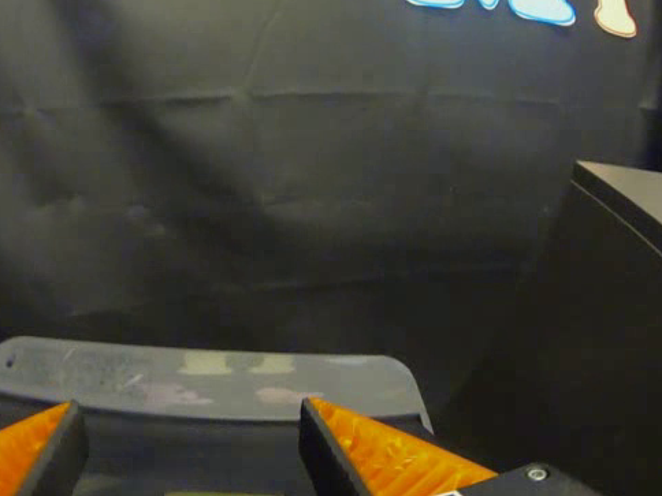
> Which one's nearer, the surface at column 173, row 32 or the surface at column 208, row 305?
the surface at column 173, row 32
> how far apart the surface at column 558, row 145 and the surface at column 346, row 179
Say it as you would aloud.
forty-nine centimetres
> What is the depth value of the surface at column 361, row 171? Say it as you would aloud.
seventy-four centimetres
> camera to the surface at column 558, row 145 distance pls
Say it as you would aloud.
eighty-four centimetres
> How far from the camera would you say the surface at column 346, row 179 is? Say it as you would aloud.
seventy-four centimetres
